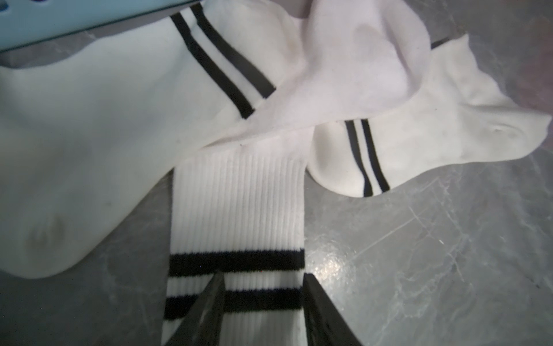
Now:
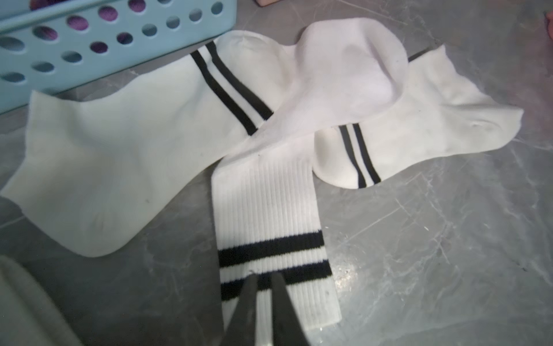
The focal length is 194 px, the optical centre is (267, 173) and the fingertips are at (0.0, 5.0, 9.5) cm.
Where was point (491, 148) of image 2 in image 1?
[513, 157]
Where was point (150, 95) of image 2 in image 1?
[114, 65]
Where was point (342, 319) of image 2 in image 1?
out of view
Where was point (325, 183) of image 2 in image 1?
[327, 189]
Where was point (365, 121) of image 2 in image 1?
[376, 117]
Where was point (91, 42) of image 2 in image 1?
out of view
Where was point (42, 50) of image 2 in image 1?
out of view
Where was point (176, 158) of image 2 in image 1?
[146, 146]
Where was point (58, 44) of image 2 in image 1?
out of view
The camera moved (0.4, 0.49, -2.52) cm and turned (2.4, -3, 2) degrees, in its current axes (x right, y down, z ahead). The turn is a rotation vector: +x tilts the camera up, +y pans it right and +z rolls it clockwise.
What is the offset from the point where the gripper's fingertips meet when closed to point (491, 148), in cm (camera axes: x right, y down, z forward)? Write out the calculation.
Match in image 1: (513, 157)
Lens distortion: small
With the camera's turn undone = (513, 157) rotated by (-2.4, 3, -2) degrees = (540, 155)
Parallax in x = 540 - 491 = 49 px
Pixels from centre = 540 - 267 = 273 px
Depth = (focal length × move right - pixels from centre × move ahead) / parallax = (194 × 0.4 - 273 × (-2.52)) / 49 = (77.6 - (-687.96)) / 49 = 765.56 / 49 = 15.6 cm
Right of the camera = (x - centre x) × depth / focal length = (491 - 267) × 15.6 / 194 = 18.0 cm
Down from the camera = (y - centre y) × depth / focal length = (148 - 173) × 15.6 / 194 = -2.0 cm
Offset = (right, down, depth) - fingertips = (18.0, -2.0, 15.6) - (0.0, 5.0, 9.5) = (18.0, -7.0, 6.1) cm
Between the fingers? no
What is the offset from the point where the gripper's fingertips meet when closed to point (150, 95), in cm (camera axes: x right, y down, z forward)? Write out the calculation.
Match in image 1: (114, 65)
Lens distortion: small
With the camera's turn undone = (114, 65) rotated by (-2.4, 3, -2) degrees = (130, 84)
Parallax in x = 130 - 150 = -20 px
Pixels from centre = 130 - 267 = -137 px
Depth = (focal length × move right - pixels from centre × move ahead) / parallax = (194 × 0.4 - (-137) × (-2.52)) / (-20) = (77.6 - 345.24) / (-20) = -267.64 / (-20) = 13.4 cm
Right of the camera ≈ -8.1 cm
Down from the camera ≈ -5.0 cm
Offset = (right, down, depth) - fingertips = (-8.1, -5.0, 13.4) - (0.0, 5.0, 9.5) = (-8.1, -10.0, 3.9) cm
Between the fingers? no
